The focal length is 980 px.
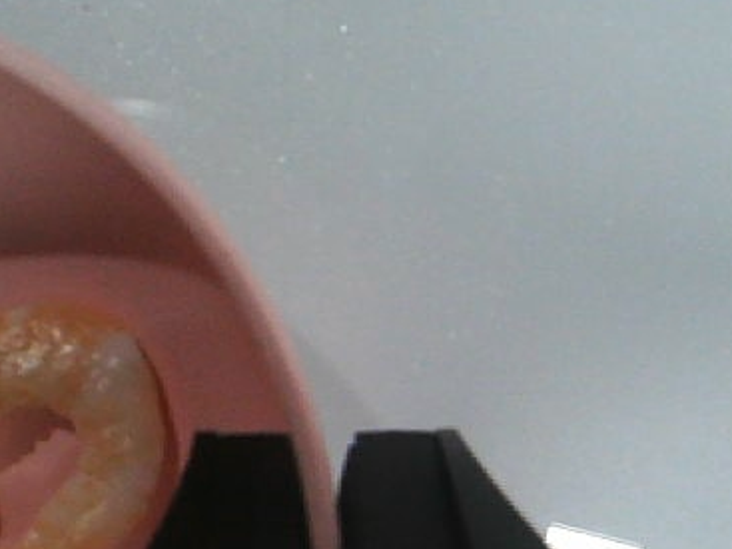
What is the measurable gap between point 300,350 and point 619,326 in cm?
5.3

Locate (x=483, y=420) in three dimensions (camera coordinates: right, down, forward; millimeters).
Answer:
(20, 24, 167)

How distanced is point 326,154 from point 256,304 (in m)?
0.028

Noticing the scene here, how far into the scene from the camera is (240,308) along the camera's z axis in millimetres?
159

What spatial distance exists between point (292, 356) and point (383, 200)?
1.18 inches

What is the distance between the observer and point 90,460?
154 mm

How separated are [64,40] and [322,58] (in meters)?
0.044

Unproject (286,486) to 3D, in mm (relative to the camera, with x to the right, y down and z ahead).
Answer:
(-8, 21, 99)

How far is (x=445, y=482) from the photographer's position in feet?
0.326

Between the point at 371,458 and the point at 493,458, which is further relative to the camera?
the point at 493,458

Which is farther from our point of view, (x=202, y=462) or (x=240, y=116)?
(x=240, y=116)

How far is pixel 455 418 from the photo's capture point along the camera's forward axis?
167 mm

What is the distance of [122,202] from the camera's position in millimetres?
150

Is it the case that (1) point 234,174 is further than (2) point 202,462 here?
Yes

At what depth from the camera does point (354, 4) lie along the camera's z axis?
0.534 feet

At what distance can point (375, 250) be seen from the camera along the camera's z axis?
0.541 feet

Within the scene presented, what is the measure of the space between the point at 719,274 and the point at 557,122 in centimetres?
3.6

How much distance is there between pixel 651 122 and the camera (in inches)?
6.44

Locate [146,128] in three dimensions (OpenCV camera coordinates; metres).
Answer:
(-0.037, -0.025, 0.165)

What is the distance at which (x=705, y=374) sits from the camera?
0.166m
